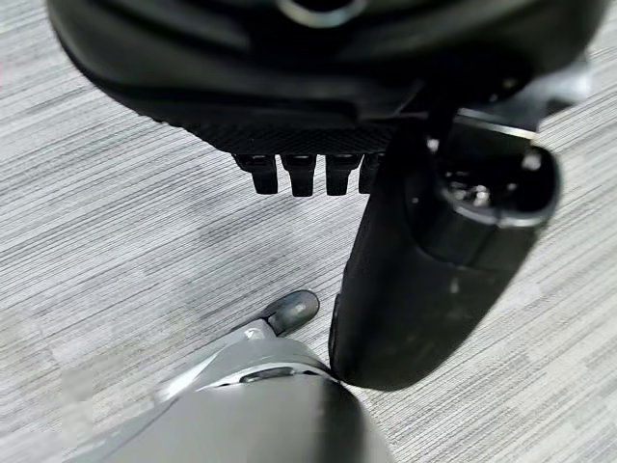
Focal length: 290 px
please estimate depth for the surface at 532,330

666 mm

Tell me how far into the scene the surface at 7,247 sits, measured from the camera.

520 mm

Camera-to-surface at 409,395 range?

617 mm

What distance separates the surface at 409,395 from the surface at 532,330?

324 mm

